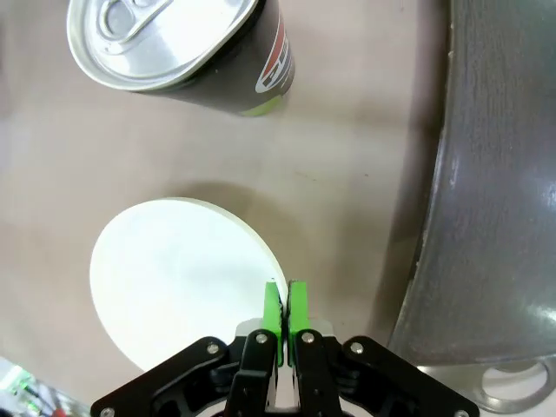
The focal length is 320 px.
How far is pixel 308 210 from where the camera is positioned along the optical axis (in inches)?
7.05

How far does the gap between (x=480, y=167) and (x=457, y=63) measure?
63 millimetres

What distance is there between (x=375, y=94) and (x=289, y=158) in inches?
2.37

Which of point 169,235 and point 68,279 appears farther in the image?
point 68,279

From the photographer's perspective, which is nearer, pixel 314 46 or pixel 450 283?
pixel 314 46

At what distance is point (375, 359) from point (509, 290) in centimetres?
15.7

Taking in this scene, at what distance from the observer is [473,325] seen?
0.617ft

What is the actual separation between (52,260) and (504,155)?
334 millimetres

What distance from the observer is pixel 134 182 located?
183mm

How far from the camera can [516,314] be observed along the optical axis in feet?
0.601

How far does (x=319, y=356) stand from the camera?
0.094m

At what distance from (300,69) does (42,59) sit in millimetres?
195

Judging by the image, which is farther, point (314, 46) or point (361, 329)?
point (361, 329)

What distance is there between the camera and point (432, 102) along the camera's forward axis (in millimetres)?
157

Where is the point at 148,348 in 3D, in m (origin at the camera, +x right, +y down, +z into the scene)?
(-0.087, 0.087, 0.181)

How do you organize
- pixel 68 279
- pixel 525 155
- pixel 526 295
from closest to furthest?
pixel 525 155 → pixel 526 295 → pixel 68 279

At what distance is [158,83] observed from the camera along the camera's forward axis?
60 millimetres

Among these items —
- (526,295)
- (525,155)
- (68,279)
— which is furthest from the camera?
(68,279)

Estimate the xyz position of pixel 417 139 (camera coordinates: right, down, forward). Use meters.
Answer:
(0.076, -0.043, 0.163)

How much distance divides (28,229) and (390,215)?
0.276 meters

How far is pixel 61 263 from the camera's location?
0.675ft

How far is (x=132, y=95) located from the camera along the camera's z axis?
6.68 inches

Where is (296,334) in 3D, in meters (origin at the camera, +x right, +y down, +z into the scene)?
(0.005, 0.043, 0.107)
